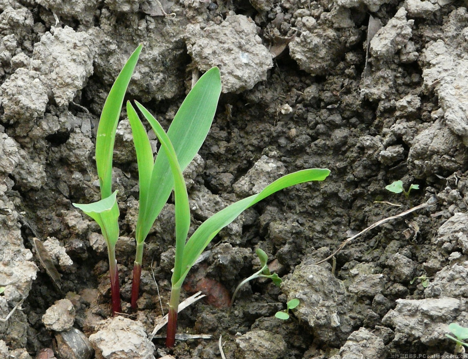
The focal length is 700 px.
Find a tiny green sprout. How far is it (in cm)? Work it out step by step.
Location: (258, 274)
Opposite edges: (229, 307), (268, 261)
Apparent size = sqrt((268 - 229)^2 + (307 - 261)^2) = 60 px
Physical size: about 2.5 cm
Distance from the camera = focal length * physical size / apparent size = 700 * 2.5 / 60 = 29.2 cm
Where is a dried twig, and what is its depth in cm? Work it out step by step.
Location: (374, 227)
Opposite edges: (314, 263), (434, 201)
Apparent size = sqrt((434 - 314)^2 + (263 - 201)^2) = 135 px
Physical size: about 5.8 cm
Distance from the camera = focal length * physical size / apparent size = 700 * 5.8 / 135 = 30.1 cm
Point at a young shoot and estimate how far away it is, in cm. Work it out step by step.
Location: (105, 174)
Opposite edges: (112, 314), (140, 45)
Apparent size = sqrt((140 - 112)^2 + (314 - 45)^2) = 270 px
Physical size: about 10.6 cm
Distance from the camera = focal length * physical size / apparent size = 700 * 10.6 / 270 = 27.5 cm
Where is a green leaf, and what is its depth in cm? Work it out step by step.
Location: (177, 188)
Opposite edges: (138, 103), (177, 281)
Apparent size = sqrt((177 - 138)^2 + (281 - 103)^2) = 182 px
Physical size: about 6.7 cm
Distance from the camera = focal length * physical size / apparent size = 700 * 6.7 / 182 = 25.8 cm
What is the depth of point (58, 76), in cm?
31.8
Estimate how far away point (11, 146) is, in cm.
30.1
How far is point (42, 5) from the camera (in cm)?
33.2
